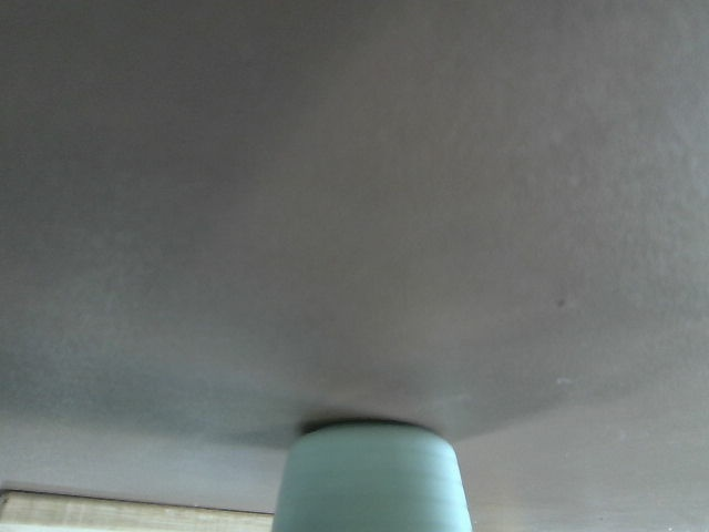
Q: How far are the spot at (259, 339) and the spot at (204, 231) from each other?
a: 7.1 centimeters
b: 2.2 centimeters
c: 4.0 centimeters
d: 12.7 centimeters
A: c: 4.0 centimeters
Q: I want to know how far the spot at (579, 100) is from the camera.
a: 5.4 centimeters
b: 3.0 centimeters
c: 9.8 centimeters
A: a: 5.4 centimeters
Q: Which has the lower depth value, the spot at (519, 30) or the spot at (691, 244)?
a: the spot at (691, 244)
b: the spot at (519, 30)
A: b: the spot at (519, 30)
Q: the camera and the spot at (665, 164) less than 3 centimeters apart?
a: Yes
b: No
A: b: No
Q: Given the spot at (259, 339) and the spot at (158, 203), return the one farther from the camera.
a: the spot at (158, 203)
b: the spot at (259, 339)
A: b: the spot at (259, 339)
